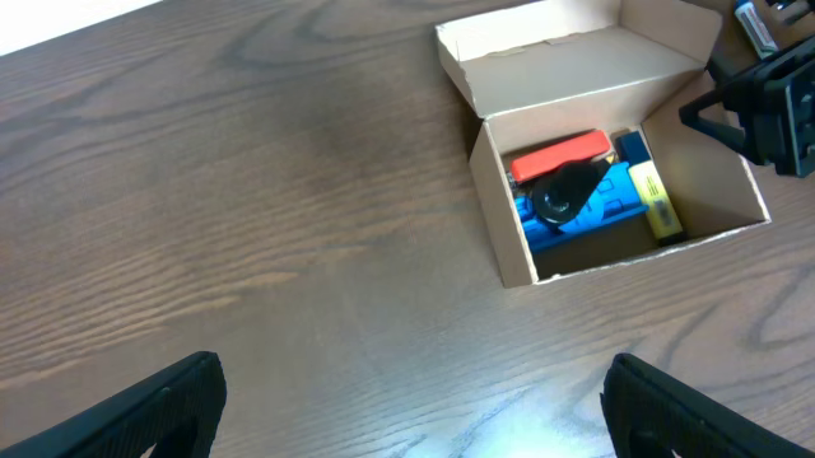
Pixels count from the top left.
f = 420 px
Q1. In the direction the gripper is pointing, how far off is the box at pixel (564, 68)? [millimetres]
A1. 331

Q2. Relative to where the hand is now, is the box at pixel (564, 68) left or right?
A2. right

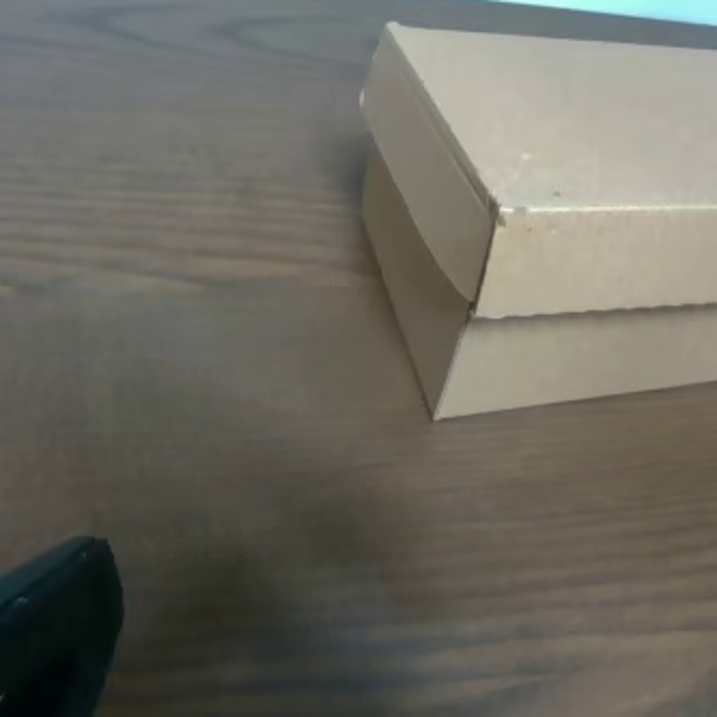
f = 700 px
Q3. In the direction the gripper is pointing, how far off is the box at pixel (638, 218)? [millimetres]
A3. 142

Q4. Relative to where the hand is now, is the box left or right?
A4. right

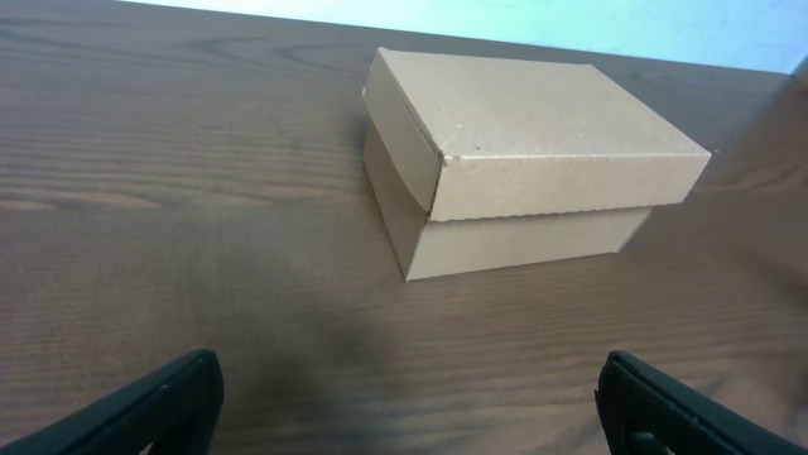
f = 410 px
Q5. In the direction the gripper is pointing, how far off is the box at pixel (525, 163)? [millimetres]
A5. 142

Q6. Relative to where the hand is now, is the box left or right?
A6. right

